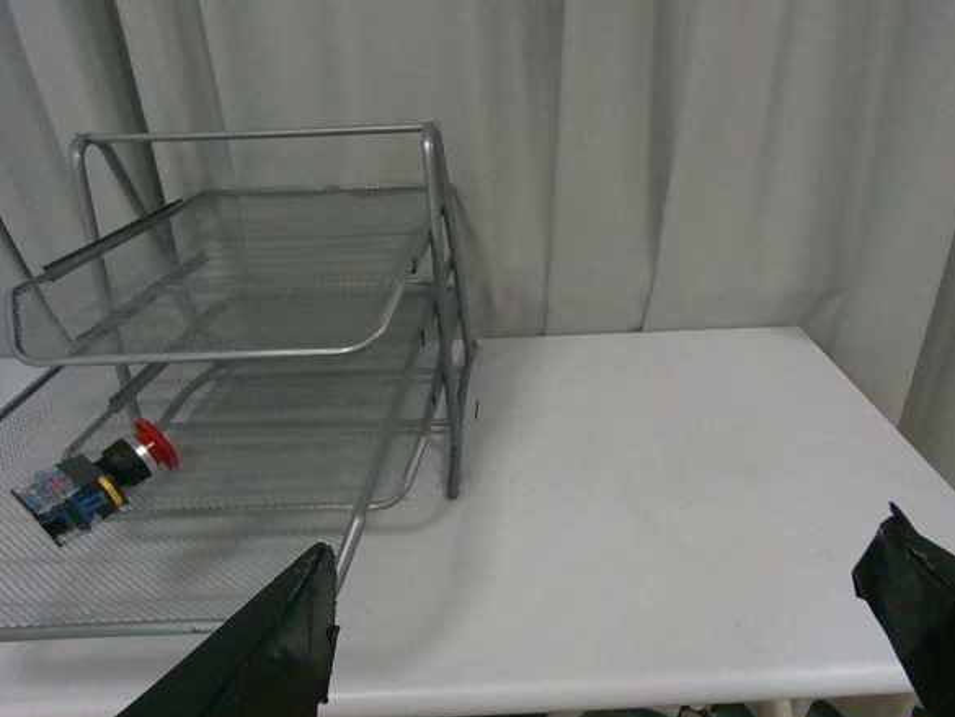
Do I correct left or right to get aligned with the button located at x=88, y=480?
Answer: left
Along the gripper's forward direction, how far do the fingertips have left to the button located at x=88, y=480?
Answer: 226 millimetres
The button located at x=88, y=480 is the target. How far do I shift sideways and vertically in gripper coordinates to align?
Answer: left by 263 millimetres and down by 160 millimetres
